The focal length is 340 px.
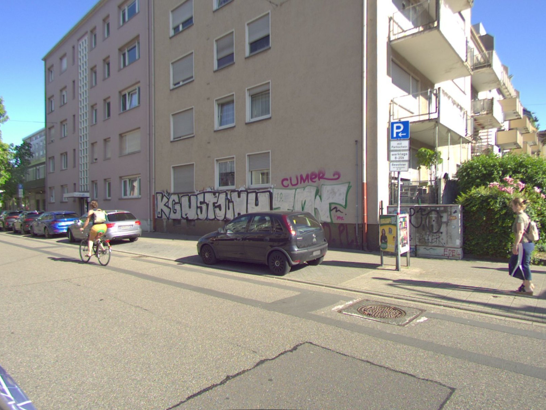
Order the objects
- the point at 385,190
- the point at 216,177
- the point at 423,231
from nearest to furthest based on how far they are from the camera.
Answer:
the point at 423,231
the point at 385,190
the point at 216,177

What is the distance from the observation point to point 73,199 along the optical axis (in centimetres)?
2784

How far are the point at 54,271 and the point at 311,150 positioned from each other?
8659mm

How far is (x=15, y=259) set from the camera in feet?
34.8

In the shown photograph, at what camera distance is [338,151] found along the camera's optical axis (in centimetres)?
1162

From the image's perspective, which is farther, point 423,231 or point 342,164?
point 342,164

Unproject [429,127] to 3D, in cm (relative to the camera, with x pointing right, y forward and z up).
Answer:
(525, 1154, 253)

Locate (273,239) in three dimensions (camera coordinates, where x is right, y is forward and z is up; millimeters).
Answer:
(1, 7796, -765)

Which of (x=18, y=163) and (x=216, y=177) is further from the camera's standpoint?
(x=18, y=163)

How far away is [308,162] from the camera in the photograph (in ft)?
40.8

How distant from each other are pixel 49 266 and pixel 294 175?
8259mm

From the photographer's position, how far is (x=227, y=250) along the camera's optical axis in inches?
348

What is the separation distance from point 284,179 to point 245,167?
2.24m

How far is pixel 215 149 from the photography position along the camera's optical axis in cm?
1581

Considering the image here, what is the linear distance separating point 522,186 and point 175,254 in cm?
1013

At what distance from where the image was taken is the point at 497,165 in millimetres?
9781

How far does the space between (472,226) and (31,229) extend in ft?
74.5

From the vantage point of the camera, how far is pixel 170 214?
60.5 feet

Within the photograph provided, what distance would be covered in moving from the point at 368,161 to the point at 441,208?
2.66 metres

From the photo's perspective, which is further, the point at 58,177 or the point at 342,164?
the point at 58,177

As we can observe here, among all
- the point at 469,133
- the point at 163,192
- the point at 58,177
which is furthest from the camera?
the point at 58,177

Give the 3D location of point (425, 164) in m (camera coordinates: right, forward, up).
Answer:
(4.97, 11.19, 1.29)

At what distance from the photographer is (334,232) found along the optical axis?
38.5 feet
